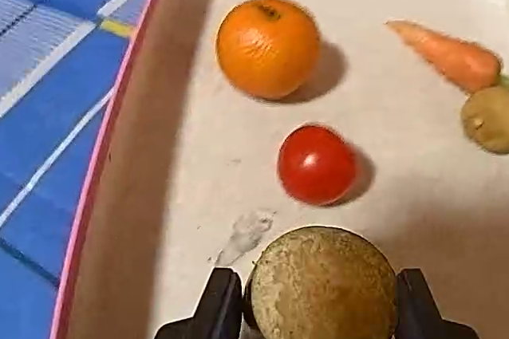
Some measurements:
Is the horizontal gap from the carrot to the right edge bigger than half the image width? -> no
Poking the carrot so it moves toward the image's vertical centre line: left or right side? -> right
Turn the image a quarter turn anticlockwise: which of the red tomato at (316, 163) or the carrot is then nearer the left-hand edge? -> the carrot
